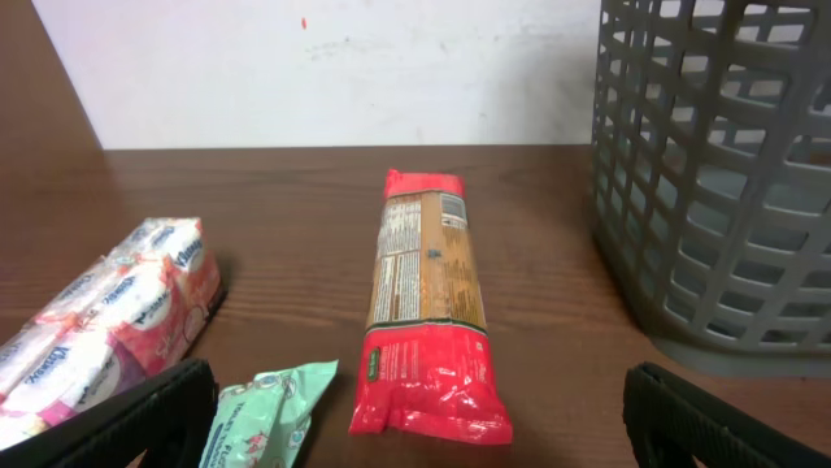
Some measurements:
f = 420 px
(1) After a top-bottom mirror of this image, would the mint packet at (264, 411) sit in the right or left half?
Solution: left
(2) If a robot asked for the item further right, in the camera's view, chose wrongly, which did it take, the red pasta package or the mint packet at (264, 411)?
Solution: the mint packet
